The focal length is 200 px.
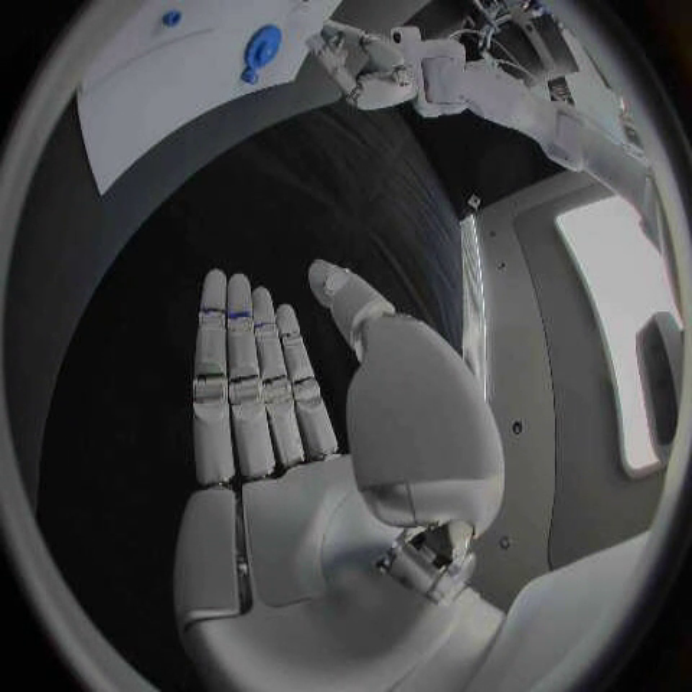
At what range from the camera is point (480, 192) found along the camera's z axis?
2.06m

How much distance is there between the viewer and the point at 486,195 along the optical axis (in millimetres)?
2052
